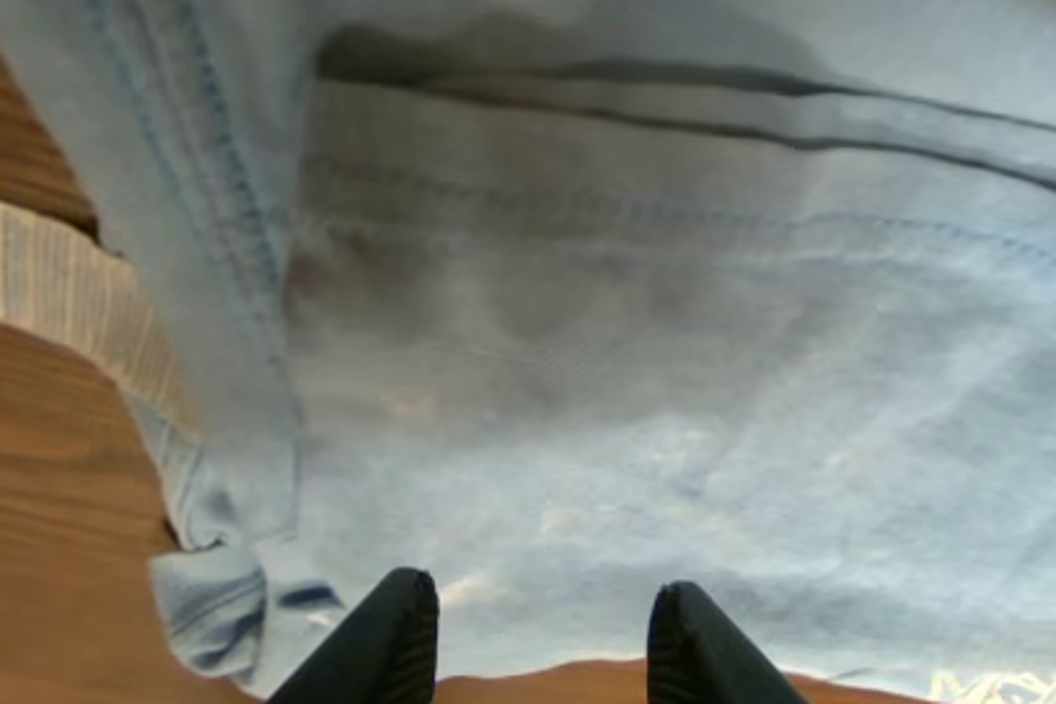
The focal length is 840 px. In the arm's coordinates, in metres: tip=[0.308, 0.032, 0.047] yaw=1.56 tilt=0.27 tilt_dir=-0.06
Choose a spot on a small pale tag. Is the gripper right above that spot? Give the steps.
Small pale tag: at (47, 286)
Spot straight below the gripper: (548, 327)
Offset right in the image ≈ -0.082 m
Offset up in the image ≈ 0.000 m
Image right, in the arm's axes = (cos(yaw), sin(yaw)) = (cos(1.56), sin(1.56)) = (0.011, 1.000)
Image up, in the arm's axes = (-sin(yaw), cos(yaw)) = (-1.000, 0.011)
Move = offset right * image right + offset up * image up = -0.082 * (0.011, 1.000) + 0.000 * (-1.000, 0.011) = (-0.001, -0.082) m
Goal = tip + move = (0.308, 0.032) + (-0.001, -0.082) = (0.307, -0.050) m
Length of the move = sqrt((-0.001)^2 + (-0.082)^2) = 0.082 m
Lined up (within 0.02 m)? 0.082 >= 0.02, so no
